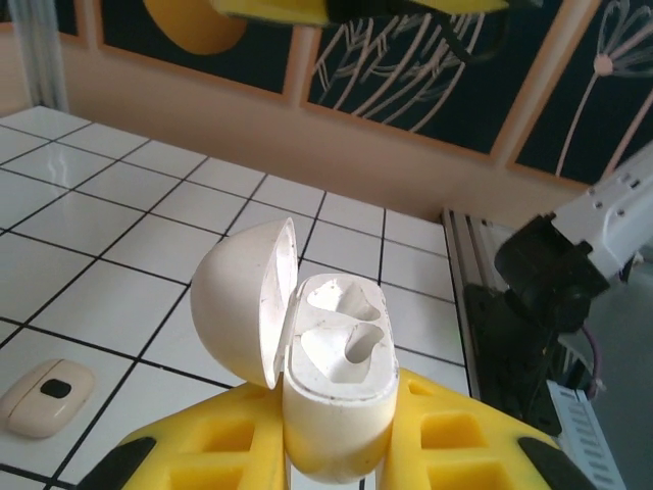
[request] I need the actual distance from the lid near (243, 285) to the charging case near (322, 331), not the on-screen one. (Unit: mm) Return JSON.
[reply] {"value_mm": 17}
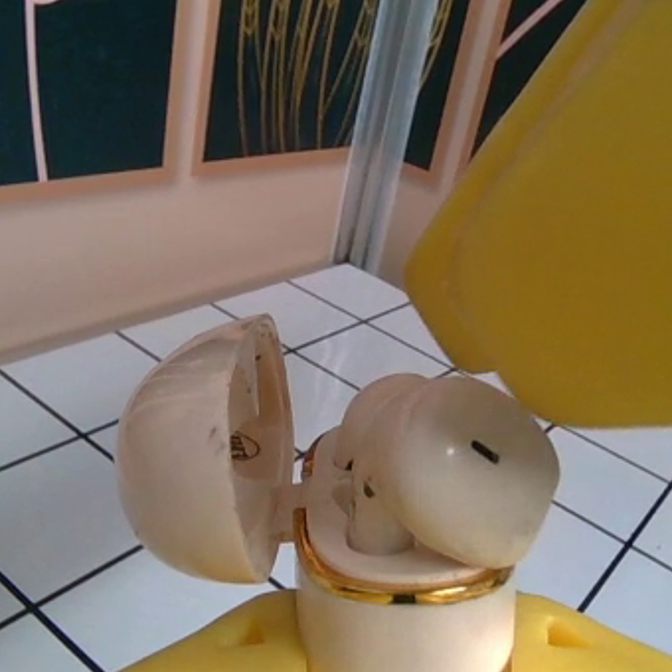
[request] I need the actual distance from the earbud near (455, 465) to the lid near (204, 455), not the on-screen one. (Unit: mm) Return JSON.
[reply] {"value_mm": 21}
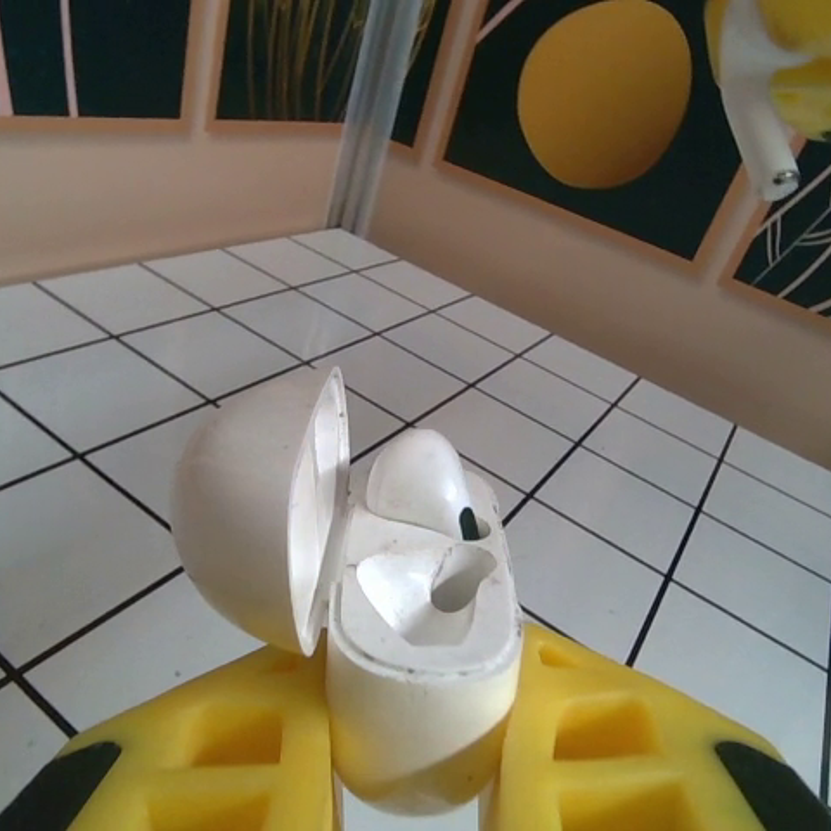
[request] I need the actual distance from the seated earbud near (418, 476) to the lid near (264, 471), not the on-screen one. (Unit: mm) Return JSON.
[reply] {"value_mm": 25}
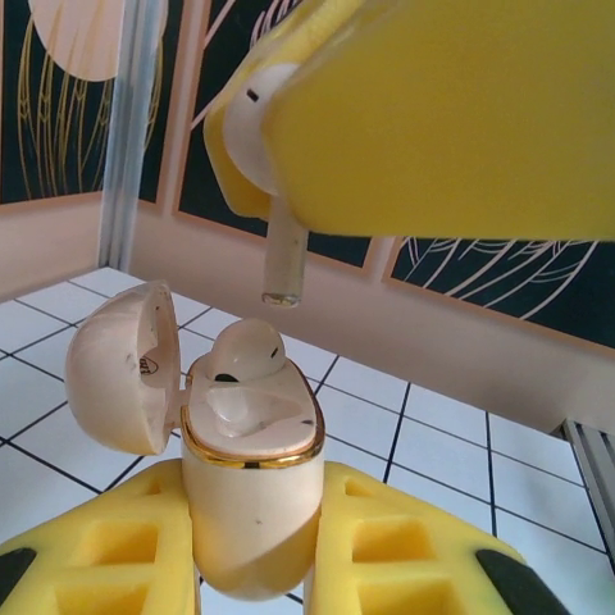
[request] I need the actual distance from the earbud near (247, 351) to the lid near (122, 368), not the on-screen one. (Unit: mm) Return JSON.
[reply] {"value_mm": 27}
